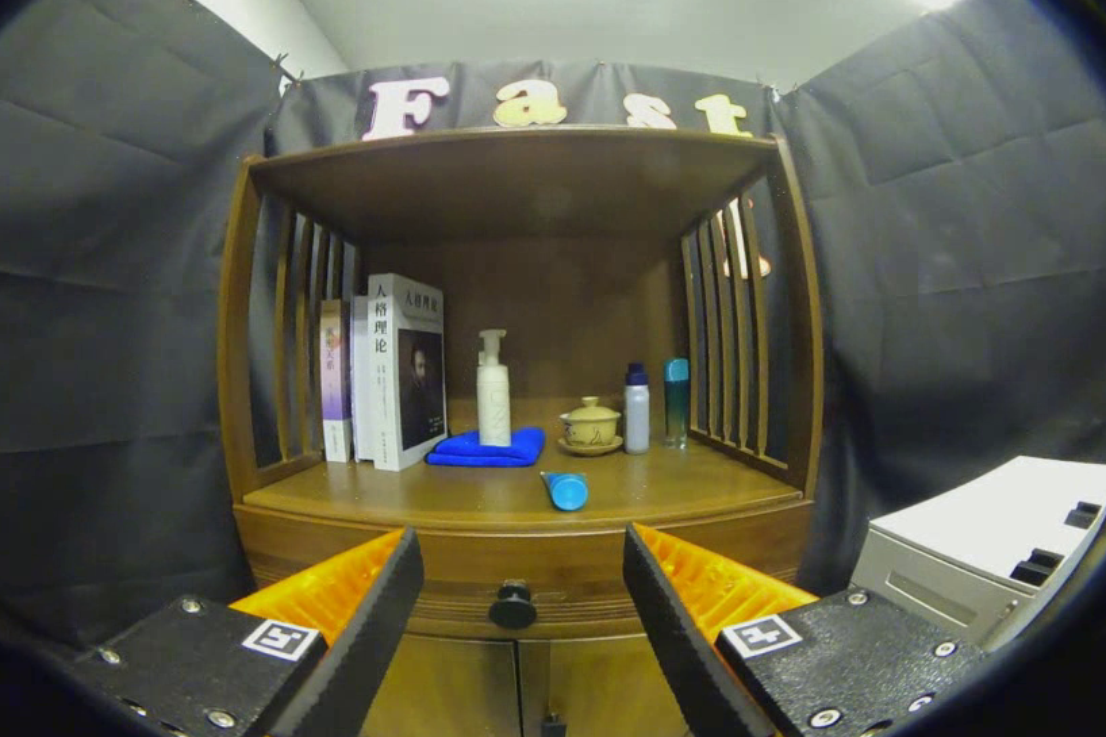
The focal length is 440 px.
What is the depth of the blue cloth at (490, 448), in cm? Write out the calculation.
Actual size ≈ 14.6 cm
Opposite edges: (430, 453), (543, 445)
Size in the image = √((543 − 430)² + (453 − 445)²) = 113 px
Distance from the camera = focal length × actual size ÷ size in the image = 440 × 14.6 ÷ 113 = 56.8 cm
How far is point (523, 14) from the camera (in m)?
1.70
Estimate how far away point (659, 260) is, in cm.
69.5
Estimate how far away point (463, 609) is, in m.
0.31
